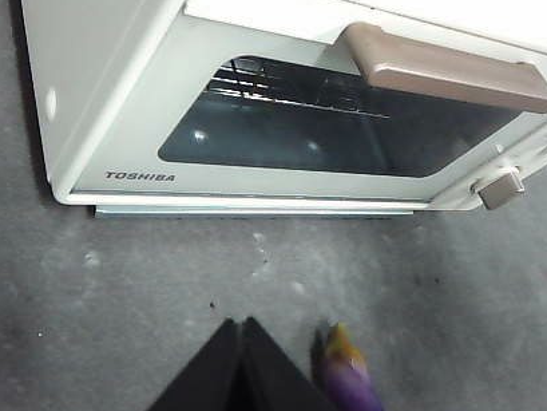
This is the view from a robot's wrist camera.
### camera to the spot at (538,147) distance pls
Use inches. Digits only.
17.9

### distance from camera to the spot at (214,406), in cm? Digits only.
8.9

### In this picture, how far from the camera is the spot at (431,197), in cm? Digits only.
49.5

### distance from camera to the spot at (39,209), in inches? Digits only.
13.8

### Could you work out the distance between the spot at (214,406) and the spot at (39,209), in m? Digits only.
0.292

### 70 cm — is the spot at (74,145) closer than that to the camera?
yes

